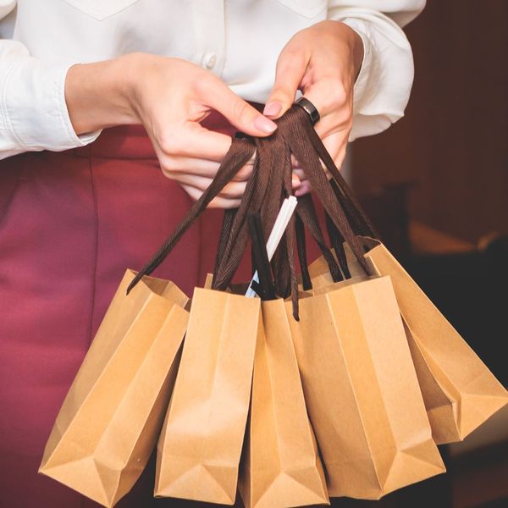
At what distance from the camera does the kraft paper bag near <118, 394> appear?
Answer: About 78.8 centimeters
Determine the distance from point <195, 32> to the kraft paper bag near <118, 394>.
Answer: About 32.5 centimeters
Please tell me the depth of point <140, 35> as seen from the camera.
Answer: About 93.6 centimeters
